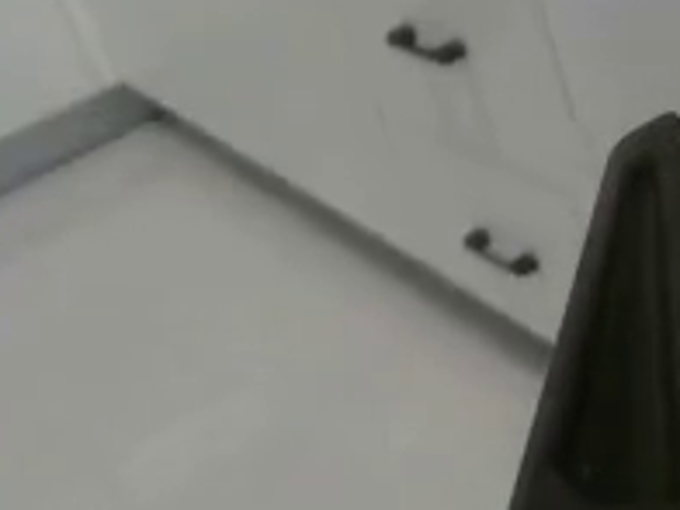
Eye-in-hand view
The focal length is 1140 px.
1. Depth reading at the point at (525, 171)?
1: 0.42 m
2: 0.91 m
2
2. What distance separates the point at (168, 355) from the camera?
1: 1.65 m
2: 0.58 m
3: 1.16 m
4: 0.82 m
1
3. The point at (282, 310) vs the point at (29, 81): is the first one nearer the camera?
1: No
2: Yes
2
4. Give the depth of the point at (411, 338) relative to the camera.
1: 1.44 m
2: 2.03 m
1
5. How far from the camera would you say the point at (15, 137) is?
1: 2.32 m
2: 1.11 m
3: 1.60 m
1
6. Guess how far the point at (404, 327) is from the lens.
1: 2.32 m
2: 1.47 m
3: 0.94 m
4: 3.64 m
2
